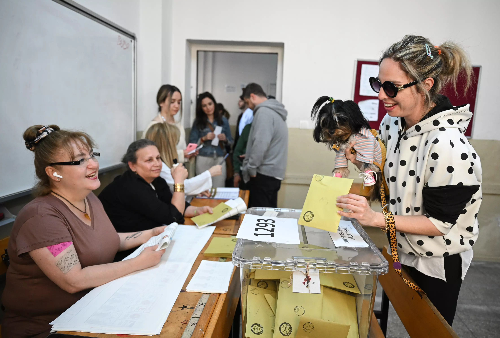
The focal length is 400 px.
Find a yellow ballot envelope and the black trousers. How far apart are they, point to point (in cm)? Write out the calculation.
Yellow ballot envelope: at (324, 202), depth ≈ 110.0 cm
Black trousers: at (442, 287), depth ≈ 121.9 cm
Gap across the image ≈ 46.7 cm
Depth gap = 121.9 − 110.0 = 11.9 cm
Total distance = √(gap across the image² + depth gap²) = √(46.7² + 11.9²) = 48.2 cm
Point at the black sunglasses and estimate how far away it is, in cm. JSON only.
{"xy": [388, 86], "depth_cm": 112.5}
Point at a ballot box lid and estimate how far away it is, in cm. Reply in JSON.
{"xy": [308, 251], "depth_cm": 107.4}
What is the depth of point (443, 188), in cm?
106.7
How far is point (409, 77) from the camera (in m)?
1.11
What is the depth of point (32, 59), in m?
1.74
